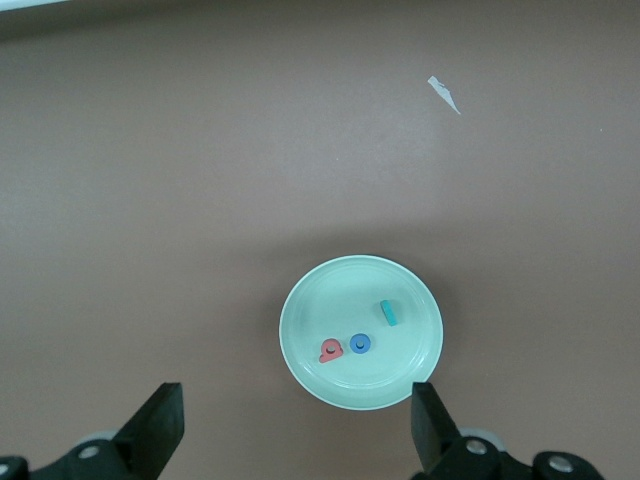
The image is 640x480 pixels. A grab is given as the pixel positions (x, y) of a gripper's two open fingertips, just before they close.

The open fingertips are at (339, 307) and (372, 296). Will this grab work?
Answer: No

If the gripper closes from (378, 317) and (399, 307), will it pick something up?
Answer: Yes

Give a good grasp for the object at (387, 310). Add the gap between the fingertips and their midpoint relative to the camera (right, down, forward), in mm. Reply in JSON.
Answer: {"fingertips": [[375, 316], [401, 307]], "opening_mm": 34, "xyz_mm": [82, 85, 485]}

